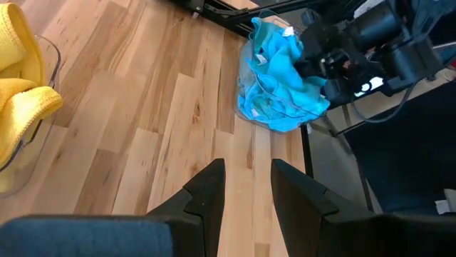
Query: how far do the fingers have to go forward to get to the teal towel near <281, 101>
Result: Approximately 0.320 m
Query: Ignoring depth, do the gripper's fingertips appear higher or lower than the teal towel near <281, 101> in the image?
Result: Lower
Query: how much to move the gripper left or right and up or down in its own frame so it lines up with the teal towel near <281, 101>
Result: Right by 0.083 m, then down by 0.038 m
